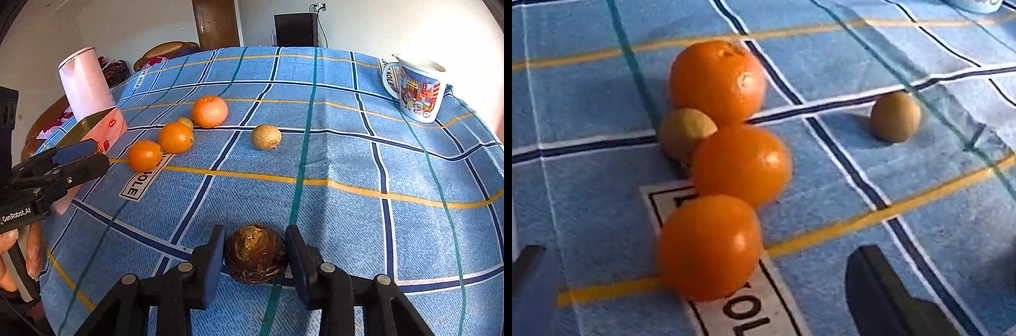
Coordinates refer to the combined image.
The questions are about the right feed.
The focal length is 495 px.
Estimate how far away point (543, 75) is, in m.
0.263
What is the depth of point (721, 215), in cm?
15.8
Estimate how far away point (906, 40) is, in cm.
33.4
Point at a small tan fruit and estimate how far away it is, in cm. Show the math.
Location: (686, 132)
Edge pixels: (664, 153), (700, 112)
Apparent size = √((700 − 664)² + (153 − 112)²) = 55 px
Physical size ≈ 2.3 cm
Distance = focal length × physical size / apparent size = 495 × 2.3 / 55 = 20.7 cm
